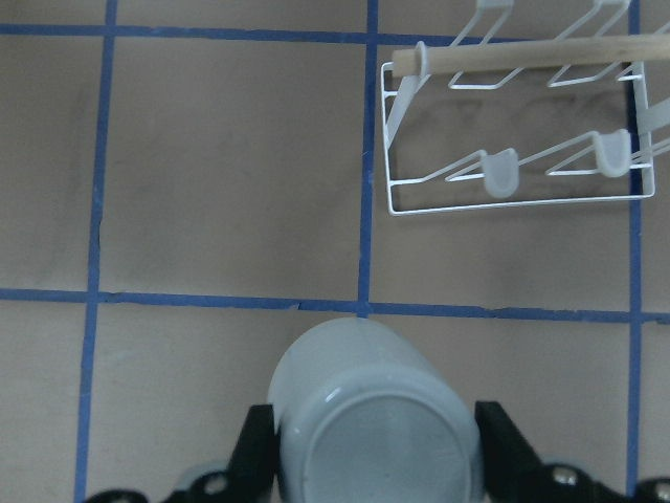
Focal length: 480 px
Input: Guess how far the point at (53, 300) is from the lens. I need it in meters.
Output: 0.425 meters.
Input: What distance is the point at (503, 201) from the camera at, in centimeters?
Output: 42.6 centimeters.
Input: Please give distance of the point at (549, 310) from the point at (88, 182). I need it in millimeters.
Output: 421 millimeters.
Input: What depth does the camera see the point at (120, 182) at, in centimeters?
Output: 42.9 centimeters.
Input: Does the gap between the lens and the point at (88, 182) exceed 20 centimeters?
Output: Yes.
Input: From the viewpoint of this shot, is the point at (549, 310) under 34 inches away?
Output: Yes.
